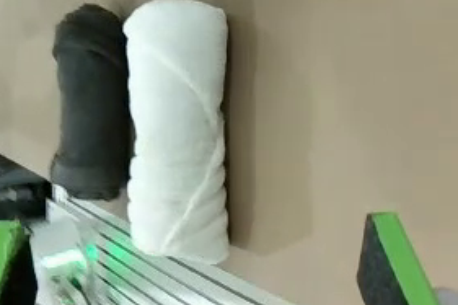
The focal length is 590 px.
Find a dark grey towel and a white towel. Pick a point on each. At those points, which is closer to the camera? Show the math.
Dark grey towel: pixel (90, 165), depth ~ 60.6 cm
White towel: pixel (176, 38), depth ~ 46.0 cm
Depths: 46.0 < 60.6
Answer: white towel
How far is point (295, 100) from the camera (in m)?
0.43
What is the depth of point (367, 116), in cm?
37.9
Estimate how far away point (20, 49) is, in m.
0.97
